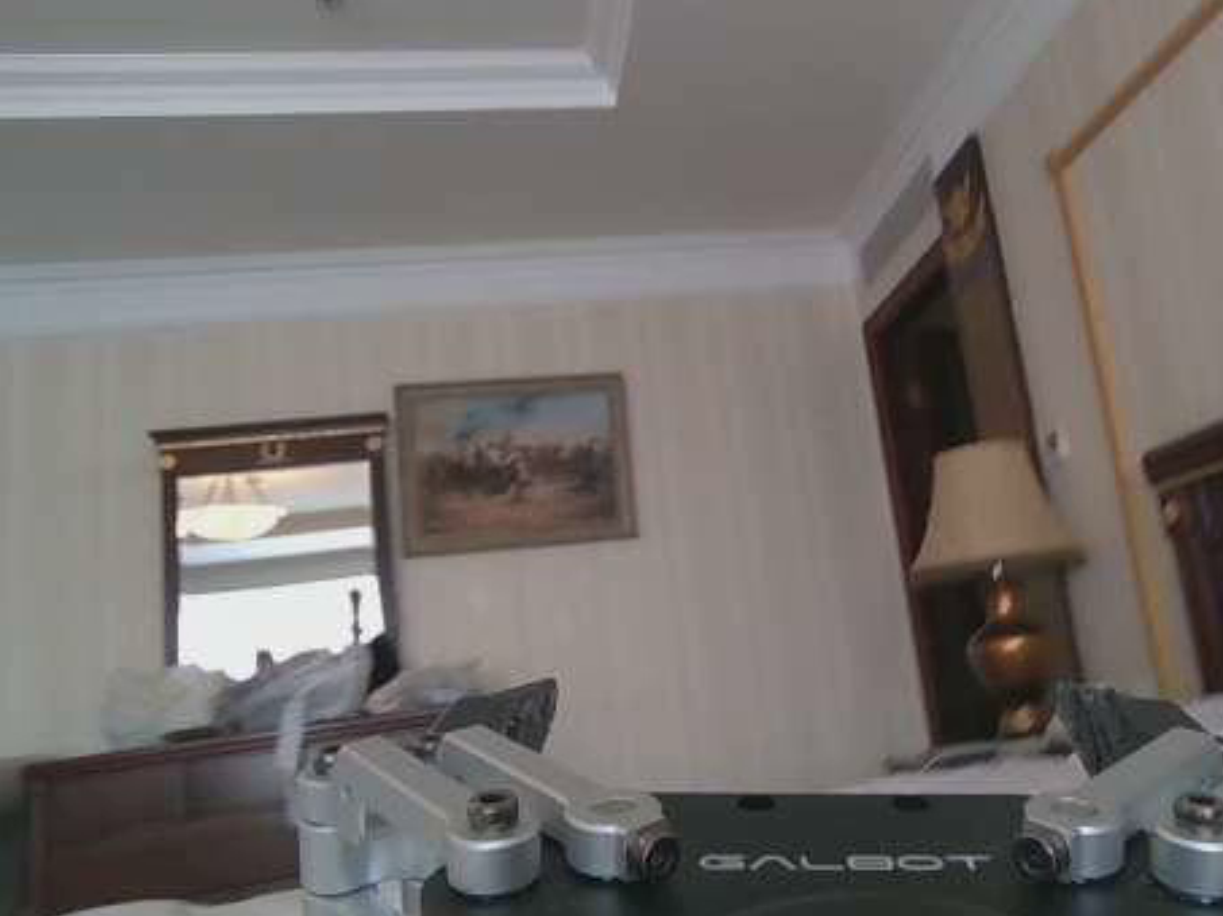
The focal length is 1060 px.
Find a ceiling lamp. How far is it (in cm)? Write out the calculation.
Location: (233, 512)
Edge pixels: (182, 509), (284, 509)
Span in the image = 284 - 182 = 102 px
True span: about 32.1 cm
Distance from the camera = focal length * true span / span in the image = 1060 * 32.1 / 102 = 333.6 cm
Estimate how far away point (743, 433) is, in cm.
397.6
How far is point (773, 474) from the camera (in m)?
3.966
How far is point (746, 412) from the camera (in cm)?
399.8
